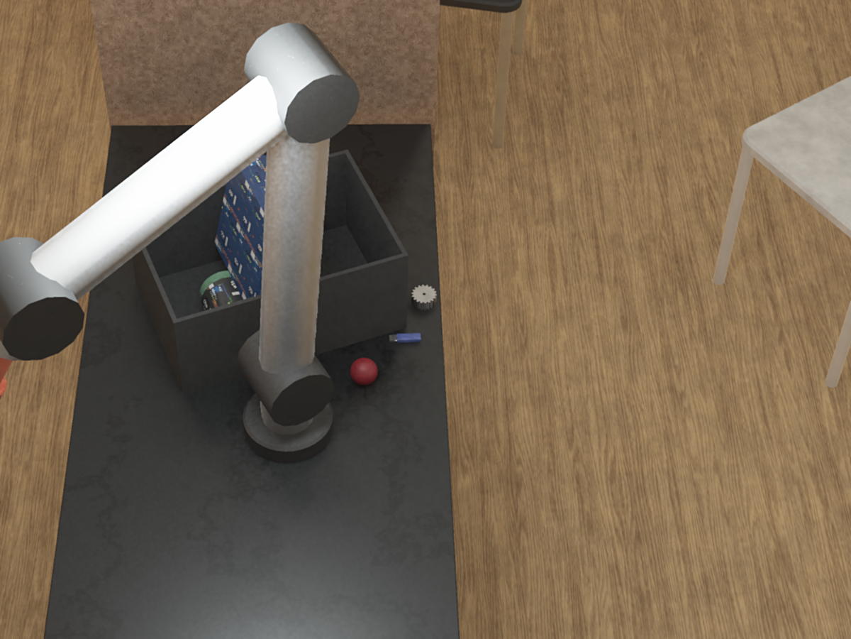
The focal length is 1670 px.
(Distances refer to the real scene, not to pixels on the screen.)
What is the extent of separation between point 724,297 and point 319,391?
1722 mm

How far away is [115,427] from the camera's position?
2577 millimetres

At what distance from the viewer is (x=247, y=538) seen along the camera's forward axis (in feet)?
8.029

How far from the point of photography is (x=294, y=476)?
2.523 metres

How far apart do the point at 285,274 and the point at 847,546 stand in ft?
5.562

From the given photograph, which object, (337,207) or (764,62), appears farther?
(764,62)

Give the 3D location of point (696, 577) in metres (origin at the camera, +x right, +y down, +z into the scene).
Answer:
(0.554, 0.528, 3.425)

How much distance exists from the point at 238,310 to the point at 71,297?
527mm

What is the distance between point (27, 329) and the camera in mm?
2016

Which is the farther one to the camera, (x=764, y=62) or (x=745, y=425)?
(x=764, y=62)

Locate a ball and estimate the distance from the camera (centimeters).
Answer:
(364, 371), 261.5 centimeters

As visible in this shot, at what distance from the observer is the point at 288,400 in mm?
2437

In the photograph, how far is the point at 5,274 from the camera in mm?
2023

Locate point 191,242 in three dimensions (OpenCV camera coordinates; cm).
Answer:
(-38.5, -12.7, 275.6)

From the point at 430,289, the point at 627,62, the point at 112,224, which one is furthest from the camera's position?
the point at 627,62

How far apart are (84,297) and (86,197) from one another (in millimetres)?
335

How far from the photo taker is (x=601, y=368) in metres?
3.791

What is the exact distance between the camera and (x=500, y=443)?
3.642m
